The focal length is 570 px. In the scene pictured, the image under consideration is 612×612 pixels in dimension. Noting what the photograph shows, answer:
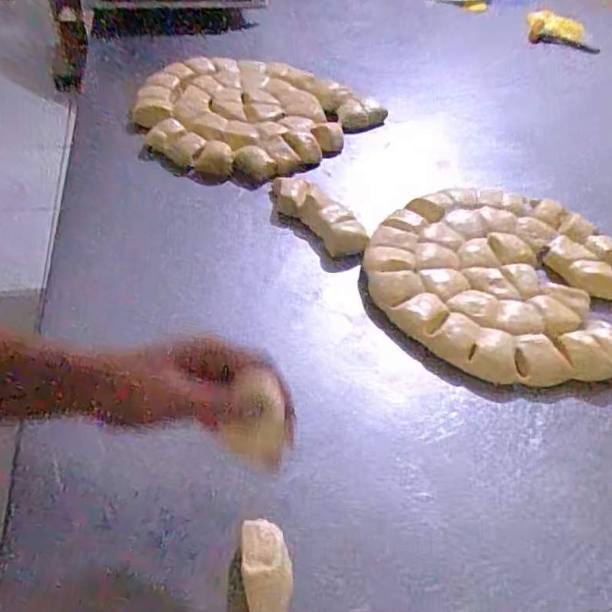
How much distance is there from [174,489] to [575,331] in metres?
0.399

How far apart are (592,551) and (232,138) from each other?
610 millimetres

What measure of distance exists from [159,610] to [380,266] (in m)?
0.375

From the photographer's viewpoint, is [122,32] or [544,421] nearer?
[544,421]

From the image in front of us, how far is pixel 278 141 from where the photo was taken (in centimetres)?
73.9

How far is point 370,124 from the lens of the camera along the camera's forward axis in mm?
865

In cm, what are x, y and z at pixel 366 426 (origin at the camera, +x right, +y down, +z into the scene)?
(5.2, 10.4, 48.6)

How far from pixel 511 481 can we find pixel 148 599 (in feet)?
0.954

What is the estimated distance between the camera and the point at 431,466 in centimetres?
46.8

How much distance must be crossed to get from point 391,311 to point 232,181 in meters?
0.282

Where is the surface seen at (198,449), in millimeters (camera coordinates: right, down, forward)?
(-71, 95, 374)

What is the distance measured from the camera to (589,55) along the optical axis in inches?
40.21

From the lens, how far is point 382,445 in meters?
0.476

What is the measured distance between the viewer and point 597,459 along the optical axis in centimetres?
48.5

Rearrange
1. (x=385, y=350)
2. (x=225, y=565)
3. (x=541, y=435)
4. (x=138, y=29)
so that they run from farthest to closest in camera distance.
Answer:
(x=138, y=29), (x=385, y=350), (x=541, y=435), (x=225, y=565)

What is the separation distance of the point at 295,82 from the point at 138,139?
0.862 feet

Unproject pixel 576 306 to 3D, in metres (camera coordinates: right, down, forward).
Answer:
(0.275, 0.000, 0.575)

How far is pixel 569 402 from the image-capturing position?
0.514 m

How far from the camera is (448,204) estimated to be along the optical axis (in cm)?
67.9

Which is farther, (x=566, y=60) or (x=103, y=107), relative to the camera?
(x=566, y=60)

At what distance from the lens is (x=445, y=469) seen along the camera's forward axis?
0.468m

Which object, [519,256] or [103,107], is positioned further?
[103,107]

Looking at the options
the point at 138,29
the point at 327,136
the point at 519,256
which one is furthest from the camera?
the point at 138,29
